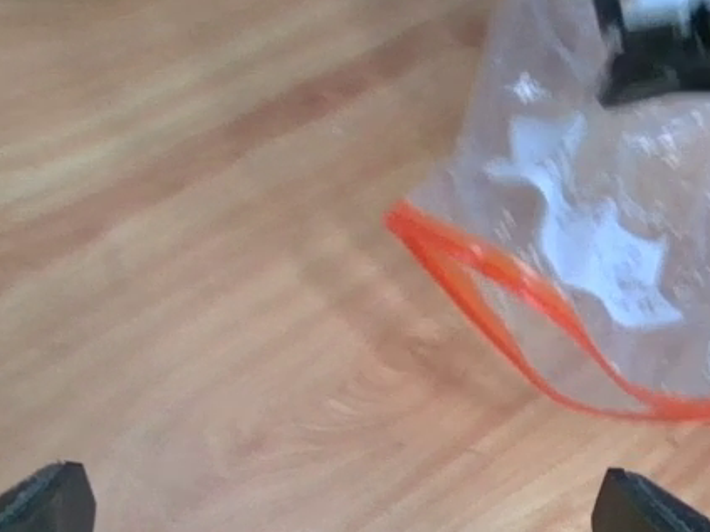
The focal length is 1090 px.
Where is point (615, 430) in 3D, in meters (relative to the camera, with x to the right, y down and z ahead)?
(0.105, 0.067, 0.438)

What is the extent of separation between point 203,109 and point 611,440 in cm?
20.6

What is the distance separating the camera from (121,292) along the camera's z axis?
0.358 meters

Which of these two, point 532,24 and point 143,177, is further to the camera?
point 532,24

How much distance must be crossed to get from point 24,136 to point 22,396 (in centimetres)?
8.6

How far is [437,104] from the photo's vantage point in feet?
1.449

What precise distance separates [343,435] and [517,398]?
0.257ft

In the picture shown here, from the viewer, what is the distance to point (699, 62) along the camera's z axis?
0.344 meters

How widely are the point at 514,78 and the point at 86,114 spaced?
18.0cm

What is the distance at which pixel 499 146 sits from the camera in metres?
0.446

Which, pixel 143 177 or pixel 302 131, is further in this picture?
pixel 302 131

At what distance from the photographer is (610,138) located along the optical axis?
1.526 ft

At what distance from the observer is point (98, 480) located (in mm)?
337

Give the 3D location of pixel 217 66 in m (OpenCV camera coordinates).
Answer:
(-0.050, -0.071, 0.400)

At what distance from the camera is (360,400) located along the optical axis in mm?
388

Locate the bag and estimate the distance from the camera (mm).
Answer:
(695, 229), 481 mm

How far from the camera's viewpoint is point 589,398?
0.435m

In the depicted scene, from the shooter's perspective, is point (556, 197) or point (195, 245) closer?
point (195, 245)
